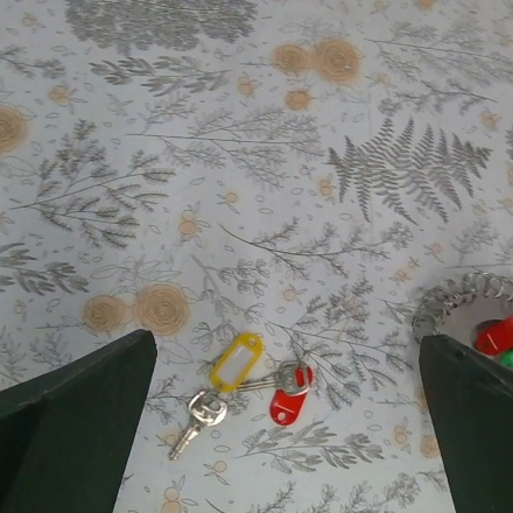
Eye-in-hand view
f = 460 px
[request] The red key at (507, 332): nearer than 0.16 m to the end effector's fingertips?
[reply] no
